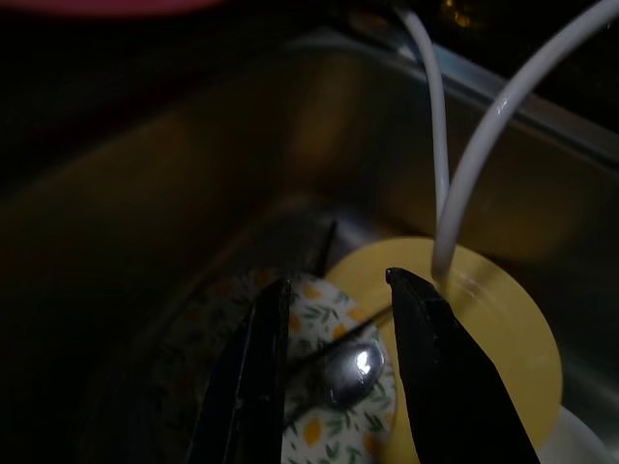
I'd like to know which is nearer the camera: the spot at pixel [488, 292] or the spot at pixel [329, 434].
The spot at pixel [329, 434] is closer to the camera.
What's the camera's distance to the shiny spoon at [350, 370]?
That's 29.1cm.
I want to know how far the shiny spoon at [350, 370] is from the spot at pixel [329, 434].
That's roughly 4.6cm.
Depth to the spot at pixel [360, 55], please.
Roughly 30.0cm from the viewpoint.
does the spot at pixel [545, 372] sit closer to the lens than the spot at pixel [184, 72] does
no
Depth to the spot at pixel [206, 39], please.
Depth: 21.0cm.
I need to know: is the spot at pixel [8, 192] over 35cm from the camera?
no
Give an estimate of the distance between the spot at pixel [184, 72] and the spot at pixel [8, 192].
Best guess: 10.1cm.
